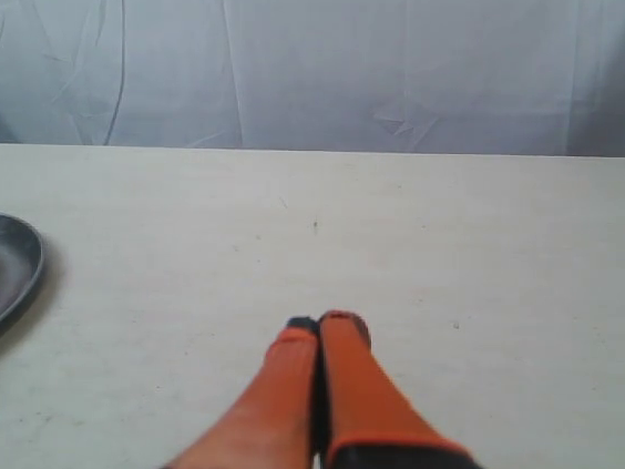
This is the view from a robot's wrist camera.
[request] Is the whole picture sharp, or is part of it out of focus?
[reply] The nearest parts of the orange gripper at the bottom are blurry, while the table is fairly clear.
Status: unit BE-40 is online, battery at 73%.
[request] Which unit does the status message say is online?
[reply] The status message says unit BE-40 is online.
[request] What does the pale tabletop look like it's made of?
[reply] Light-coloured wood
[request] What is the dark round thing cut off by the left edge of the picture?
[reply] Part of a dark plate or shallow dish
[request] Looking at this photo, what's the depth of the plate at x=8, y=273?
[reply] 0.490 m
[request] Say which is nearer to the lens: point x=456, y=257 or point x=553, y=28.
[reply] Point x=456, y=257
